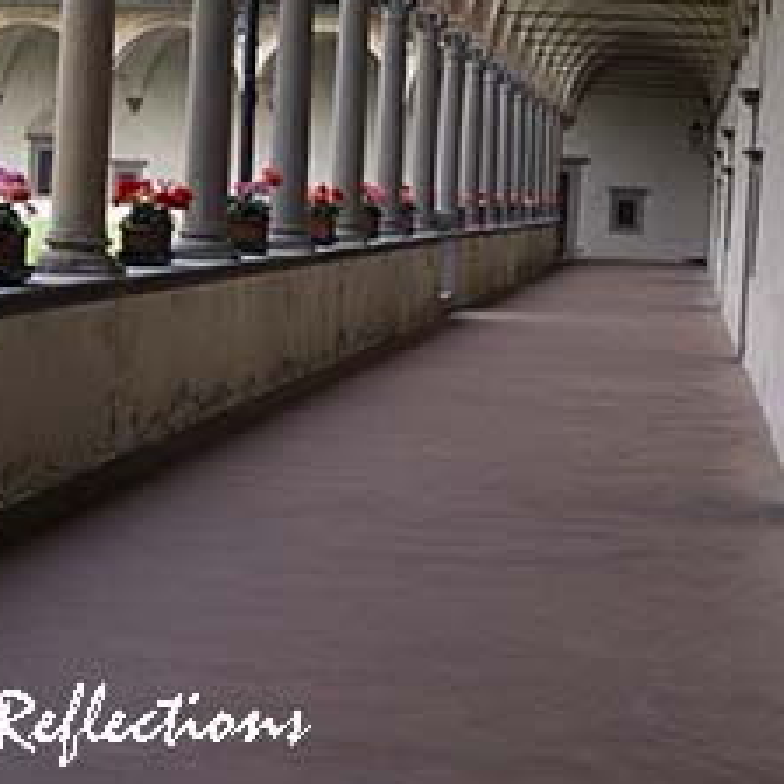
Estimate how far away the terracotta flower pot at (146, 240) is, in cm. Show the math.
Opposite edges: (121, 240), (172, 240)
Actual size: about 28.6 cm
Size in pixels = 172 - 121 = 51 px
Focal length: about 2230 px
Distance = focal length * actual size / size in pixels = 2230 * 28.6 / 51 = 1250.5 cm
